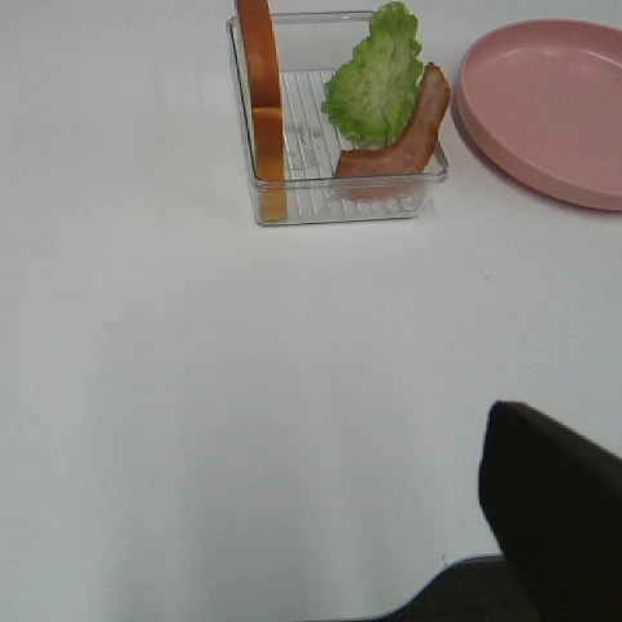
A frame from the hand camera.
> Say whether the upright bread slice @ [262, 91] is less than 500 millimeters from the pincer tips.
Yes.
